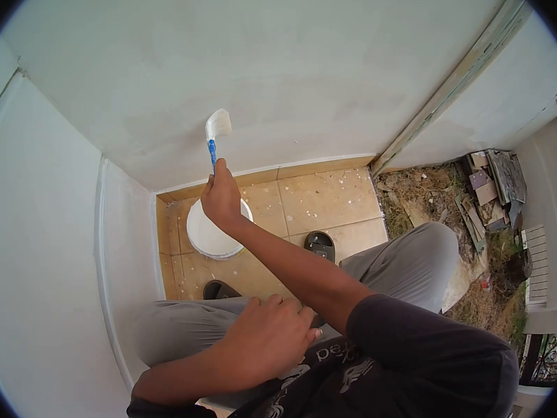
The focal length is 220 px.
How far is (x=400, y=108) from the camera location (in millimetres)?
487

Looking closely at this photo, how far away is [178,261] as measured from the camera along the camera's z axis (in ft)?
2.307

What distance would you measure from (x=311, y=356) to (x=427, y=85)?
675 millimetres

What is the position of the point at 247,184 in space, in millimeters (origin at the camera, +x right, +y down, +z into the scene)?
(-113, -90, 775)

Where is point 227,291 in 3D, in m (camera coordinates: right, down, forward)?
(-0.164, 0.269, 0.648)

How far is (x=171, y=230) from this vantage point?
2.403ft

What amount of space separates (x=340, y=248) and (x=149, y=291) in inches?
26.07

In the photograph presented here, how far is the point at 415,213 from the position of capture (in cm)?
94.8

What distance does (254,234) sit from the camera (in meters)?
0.379

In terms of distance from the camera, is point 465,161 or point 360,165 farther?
point 465,161

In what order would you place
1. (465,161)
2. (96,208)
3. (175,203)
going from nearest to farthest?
(96,208)
(175,203)
(465,161)

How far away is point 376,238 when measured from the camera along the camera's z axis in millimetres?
769

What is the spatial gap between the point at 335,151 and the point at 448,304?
0.964 metres

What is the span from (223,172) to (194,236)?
290 millimetres

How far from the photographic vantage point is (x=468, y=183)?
103.4 cm

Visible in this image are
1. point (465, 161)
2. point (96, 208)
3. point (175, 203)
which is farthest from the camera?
point (465, 161)

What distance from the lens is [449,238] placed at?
36.1 cm

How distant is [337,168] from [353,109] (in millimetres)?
352

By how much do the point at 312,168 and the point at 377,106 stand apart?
367mm

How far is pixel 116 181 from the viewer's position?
44.6 cm

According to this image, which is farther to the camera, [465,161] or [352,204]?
[465,161]

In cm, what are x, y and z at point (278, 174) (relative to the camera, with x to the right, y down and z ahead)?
(0.2, -12.8, 79.6)
